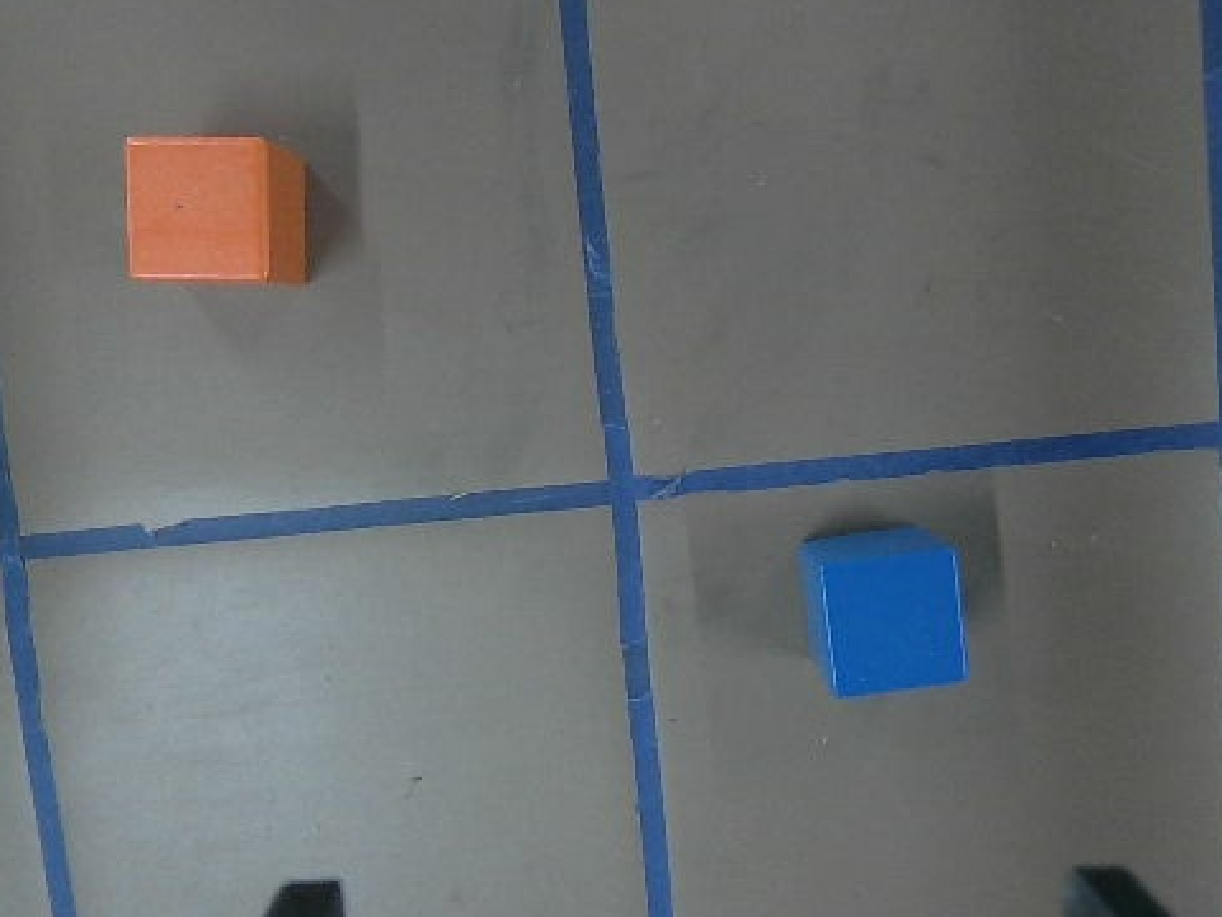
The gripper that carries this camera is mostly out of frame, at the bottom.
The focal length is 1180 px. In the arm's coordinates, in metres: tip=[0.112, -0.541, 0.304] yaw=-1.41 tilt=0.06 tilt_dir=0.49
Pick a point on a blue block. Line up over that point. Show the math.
Blue block: pixel (882, 613)
Spot straight below the gripper: (659, 581)
Offset right in the picture: about 0.078 m
Offset up in the picture: about -0.006 m
Picture right, in the arm's axes = (cos(yaw), sin(yaw)) = (cos(-1.41), sin(-1.41)) = (0.160, -0.987)
Picture up, in the arm's axes = (-sin(yaw), cos(yaw)) = (0.987, 0.160)
Move = offset right * picture right + offset up * picture up = 0.078 * (0.160, -0.987) + (-0.006) * (0.987, 0.160) = (0.007, -0.078) m
Target = tip + move = (0.112, -0.541) + (0.007, -0.078) = (0.119, -0.619) m
Length of the move = sqrt(0.007^2 + (-0.078)^2) = 0.078 m
Lined up before the move (within 0.02 m)? 0.078 >= 0.02, so no
